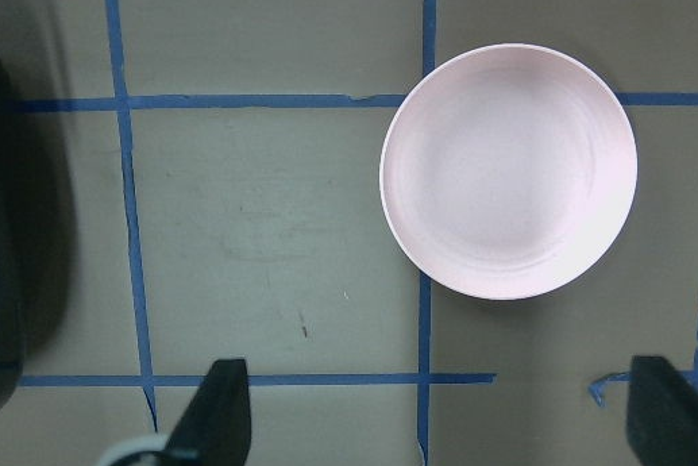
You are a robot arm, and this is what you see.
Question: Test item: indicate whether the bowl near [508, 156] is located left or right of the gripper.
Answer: The bowl near [508, 156]? right.

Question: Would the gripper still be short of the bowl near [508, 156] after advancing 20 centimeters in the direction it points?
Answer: yep

